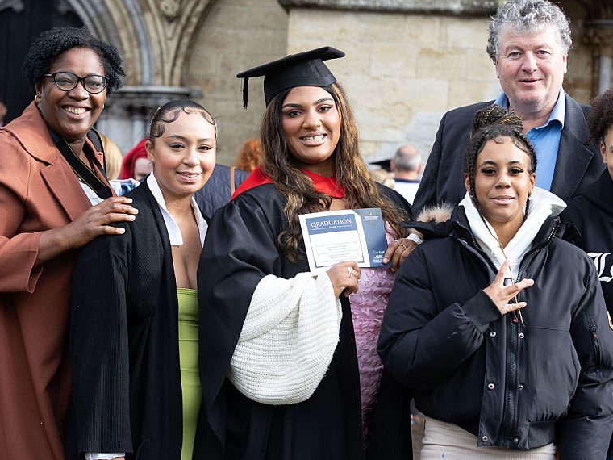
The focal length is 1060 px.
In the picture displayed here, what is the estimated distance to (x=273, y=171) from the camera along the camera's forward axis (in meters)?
3.42

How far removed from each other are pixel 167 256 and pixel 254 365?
1.37ft

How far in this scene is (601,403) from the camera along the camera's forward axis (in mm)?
2960

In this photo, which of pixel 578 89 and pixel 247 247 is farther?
pixel 578 89

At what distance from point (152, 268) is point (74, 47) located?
743mm

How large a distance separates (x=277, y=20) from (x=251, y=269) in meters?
7.71

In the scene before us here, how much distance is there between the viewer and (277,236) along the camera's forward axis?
3284 millimetres

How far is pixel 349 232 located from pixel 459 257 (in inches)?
15.6

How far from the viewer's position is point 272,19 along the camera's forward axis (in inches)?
416

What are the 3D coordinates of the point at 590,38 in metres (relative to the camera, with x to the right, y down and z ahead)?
(3.11, -2.09, 11.51)

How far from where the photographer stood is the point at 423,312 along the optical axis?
3015 millimetres

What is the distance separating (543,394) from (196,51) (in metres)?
8.28

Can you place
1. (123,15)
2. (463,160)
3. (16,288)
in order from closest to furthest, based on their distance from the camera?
(16,288)
(463,160)
(123,15)

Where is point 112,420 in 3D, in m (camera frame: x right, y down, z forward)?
(-0.55, 0.54, 3.01)

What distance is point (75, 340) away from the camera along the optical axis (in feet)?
10.0

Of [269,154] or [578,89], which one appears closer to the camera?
[269,154]

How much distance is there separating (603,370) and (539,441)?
284 mm

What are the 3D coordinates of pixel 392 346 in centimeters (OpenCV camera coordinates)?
(24, 33, 300)

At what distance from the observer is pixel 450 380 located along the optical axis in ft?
9.74

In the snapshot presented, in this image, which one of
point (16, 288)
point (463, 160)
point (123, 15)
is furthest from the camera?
point (123, 15)

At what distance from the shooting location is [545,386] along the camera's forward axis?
2.91 metres

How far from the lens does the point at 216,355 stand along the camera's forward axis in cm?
313

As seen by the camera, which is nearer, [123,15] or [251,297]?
[251,297]
